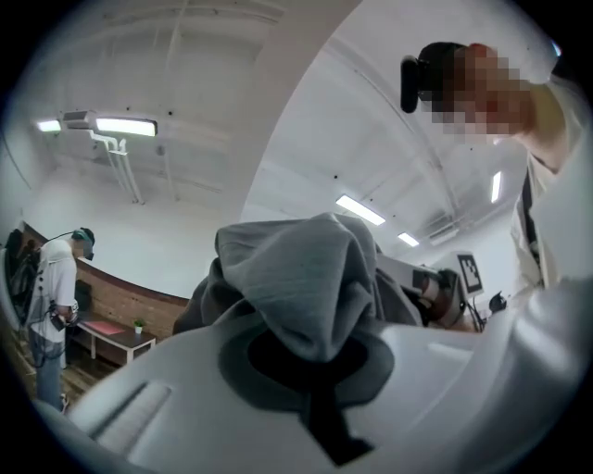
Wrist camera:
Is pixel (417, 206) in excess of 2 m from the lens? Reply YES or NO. YES
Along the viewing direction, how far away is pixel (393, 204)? 3.20 m
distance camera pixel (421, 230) 4.07 m
